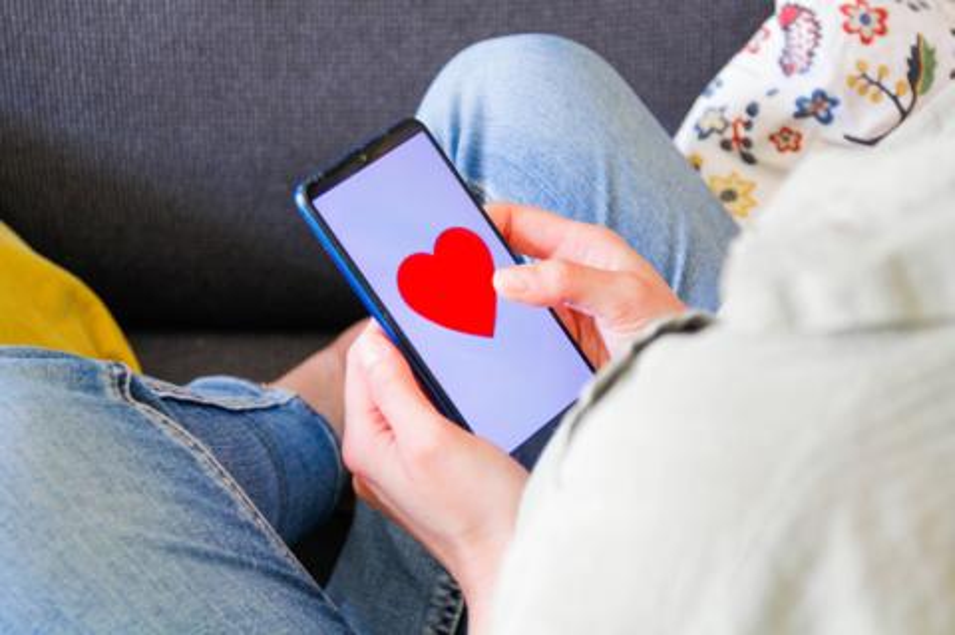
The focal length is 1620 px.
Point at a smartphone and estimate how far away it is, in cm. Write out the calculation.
Location: (444, 287)
Endpoints: (349, 156), (548, 434)
Size in pixels = sqrt((548 - 349)**2 + (434 - 156)**2) = 342 px
Real size ~ 14.3 cm
Distance from the camera = focal length * real size / size in pixels = 1620 * 14.3 / 342 = 67.7 cm
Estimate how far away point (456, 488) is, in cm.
59.2
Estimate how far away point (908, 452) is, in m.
0.41
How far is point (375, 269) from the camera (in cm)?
66.6
